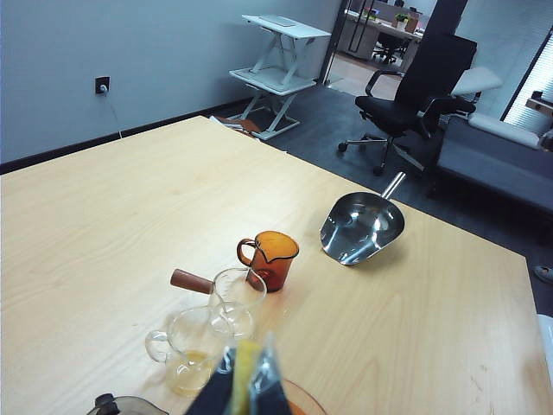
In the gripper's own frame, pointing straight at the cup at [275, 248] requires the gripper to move down.
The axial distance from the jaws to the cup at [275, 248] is 347 mm.
